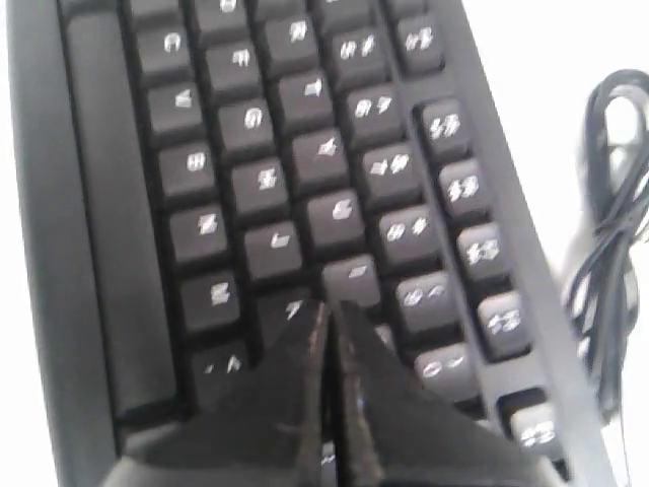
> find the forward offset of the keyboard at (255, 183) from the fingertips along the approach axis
~3.8 cm
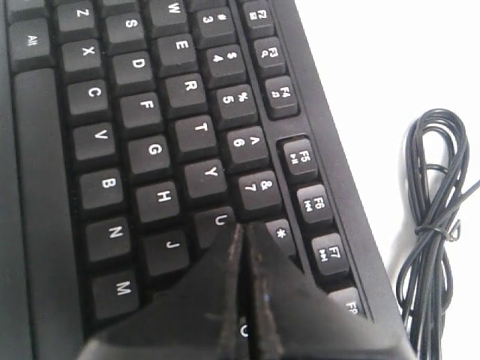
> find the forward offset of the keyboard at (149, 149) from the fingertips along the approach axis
~3.6 cm
